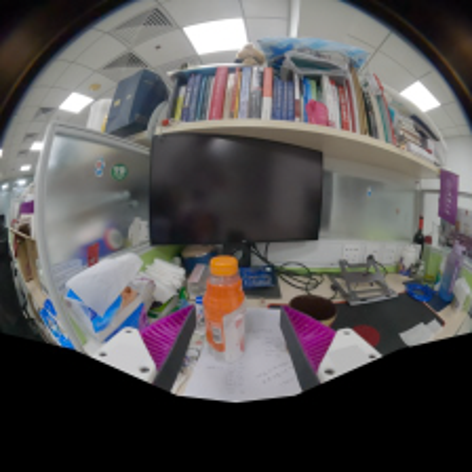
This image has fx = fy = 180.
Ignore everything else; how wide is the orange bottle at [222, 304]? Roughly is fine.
Around 0.05 m.
